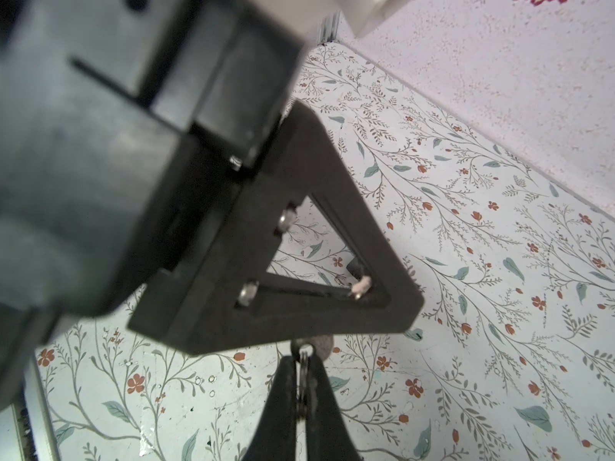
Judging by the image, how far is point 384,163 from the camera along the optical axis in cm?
43.2

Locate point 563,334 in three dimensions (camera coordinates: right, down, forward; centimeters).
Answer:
(30.1, 11.4, 31.3)

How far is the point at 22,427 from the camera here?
22.0 cm

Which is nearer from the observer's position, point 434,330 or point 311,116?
point 311,116

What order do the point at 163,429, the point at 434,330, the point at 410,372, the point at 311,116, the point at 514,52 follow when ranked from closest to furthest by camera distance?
the point at 311,116 < the point at 163,429 < the point at 410,372 < the point at 434,330 < the point at 514,52

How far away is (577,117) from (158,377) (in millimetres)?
687

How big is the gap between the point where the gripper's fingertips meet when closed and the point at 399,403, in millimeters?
218

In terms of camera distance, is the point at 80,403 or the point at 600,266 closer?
the point at 80,403

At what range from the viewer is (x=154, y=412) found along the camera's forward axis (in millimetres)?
234

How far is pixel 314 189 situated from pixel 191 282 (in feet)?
0.119

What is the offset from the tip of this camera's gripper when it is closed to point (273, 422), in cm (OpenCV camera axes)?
(-0.5, -0.4, -3.0)

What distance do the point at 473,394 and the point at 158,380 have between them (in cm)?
31.3

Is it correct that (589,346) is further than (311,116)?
Yes

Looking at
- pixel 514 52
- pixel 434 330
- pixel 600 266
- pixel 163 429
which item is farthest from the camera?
pixel 514 52

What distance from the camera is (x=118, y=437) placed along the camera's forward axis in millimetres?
223

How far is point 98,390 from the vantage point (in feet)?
0.780

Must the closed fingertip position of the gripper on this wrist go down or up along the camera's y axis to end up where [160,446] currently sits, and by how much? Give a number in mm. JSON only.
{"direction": "down", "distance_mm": 126}

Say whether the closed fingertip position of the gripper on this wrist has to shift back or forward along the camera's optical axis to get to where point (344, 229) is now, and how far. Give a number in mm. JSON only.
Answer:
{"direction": "back", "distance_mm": 19}

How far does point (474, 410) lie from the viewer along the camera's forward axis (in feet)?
0.863

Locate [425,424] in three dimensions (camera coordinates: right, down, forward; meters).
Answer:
(0.112, 0.173, 0.253)

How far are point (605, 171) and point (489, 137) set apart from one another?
176 mm

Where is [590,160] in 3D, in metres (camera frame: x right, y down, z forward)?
(0.477, -0.111, 0.442)

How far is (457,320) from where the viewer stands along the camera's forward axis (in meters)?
0.308

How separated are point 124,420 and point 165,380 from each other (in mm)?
40

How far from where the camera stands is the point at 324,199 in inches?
2.75

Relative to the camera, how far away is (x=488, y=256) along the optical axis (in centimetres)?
35.9

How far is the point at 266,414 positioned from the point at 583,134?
2.055 ft
